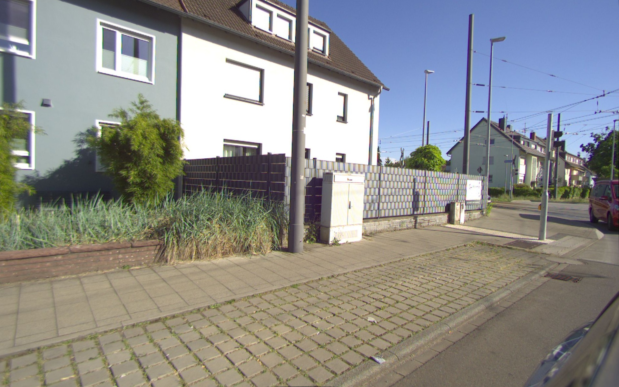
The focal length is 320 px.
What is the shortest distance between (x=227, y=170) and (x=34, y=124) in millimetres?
5321

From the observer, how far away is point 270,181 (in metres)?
7.25

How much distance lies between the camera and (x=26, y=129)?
723cm

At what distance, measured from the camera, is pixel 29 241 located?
181 inches

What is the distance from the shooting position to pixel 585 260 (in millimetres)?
6848

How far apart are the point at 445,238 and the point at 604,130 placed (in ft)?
222

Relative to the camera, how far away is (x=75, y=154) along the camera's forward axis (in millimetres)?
9257

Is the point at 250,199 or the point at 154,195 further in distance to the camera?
the point at 154,195

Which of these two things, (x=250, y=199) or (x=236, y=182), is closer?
(x=250, y=199)

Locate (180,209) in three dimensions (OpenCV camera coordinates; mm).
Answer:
(-2174, 330, 5551)

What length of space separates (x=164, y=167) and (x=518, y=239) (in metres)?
9.94

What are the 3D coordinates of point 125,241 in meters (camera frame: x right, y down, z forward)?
(-2.80, 0.77, 4.98)

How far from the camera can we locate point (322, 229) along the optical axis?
7310mm

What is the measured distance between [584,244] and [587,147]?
209 ft

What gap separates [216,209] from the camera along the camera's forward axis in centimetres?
573

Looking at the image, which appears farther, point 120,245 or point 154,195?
point 154,195

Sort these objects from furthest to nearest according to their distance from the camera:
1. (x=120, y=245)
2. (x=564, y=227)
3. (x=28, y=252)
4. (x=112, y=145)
(x=564, y=227) > (x=112, y=145) > (x=120, y=245) > (x=28, y=252)

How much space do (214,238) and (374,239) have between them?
4038 mm

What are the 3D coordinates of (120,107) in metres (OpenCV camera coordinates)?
(-5.42, -2.33, 9.37)

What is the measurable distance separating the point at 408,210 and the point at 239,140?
271 inches

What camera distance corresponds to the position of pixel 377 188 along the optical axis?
8.94m

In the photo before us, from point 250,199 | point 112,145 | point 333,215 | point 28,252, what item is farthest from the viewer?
point 112,145

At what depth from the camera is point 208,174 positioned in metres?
9.57
